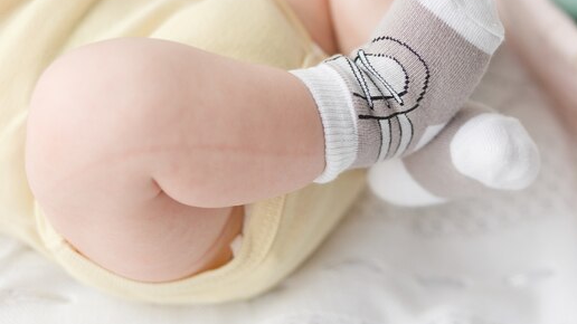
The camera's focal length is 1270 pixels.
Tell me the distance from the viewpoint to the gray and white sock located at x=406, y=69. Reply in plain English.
I'd say 44.5 centimeters.
